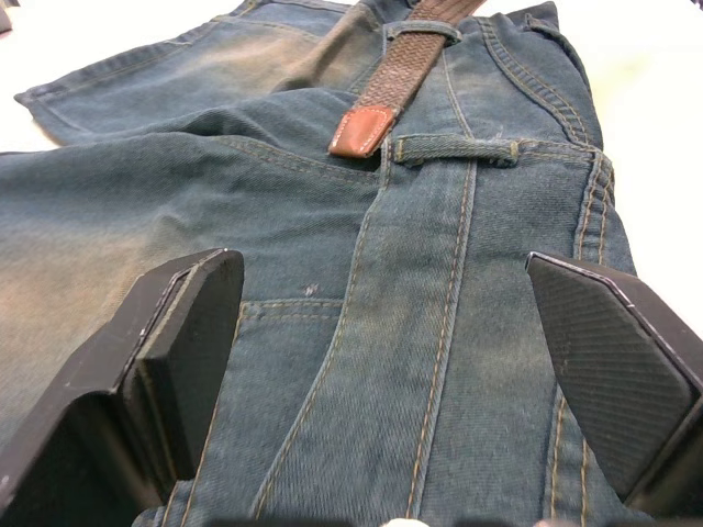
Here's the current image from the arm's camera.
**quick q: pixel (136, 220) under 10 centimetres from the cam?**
no

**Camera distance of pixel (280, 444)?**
14.9 centimetres.

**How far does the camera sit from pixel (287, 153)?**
Close to 24.8 centimetres.

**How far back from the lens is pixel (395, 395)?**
Depth: 15.6 centimetres.

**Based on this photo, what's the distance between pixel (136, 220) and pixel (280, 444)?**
I'd say 15.7 centimetres.

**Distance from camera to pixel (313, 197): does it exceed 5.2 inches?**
yes

